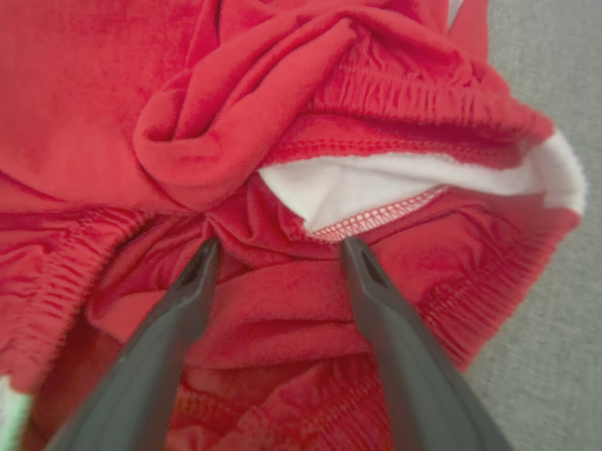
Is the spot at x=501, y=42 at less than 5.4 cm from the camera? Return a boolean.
False

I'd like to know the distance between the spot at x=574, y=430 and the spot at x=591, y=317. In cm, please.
Roughly 3.2 cm

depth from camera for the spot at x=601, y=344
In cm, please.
Roughly 8.7 cm

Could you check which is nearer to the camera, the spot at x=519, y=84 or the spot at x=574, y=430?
The spot at x=574, y=430

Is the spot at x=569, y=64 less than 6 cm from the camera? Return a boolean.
False

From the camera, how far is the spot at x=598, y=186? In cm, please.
Roughly 10.2 cm

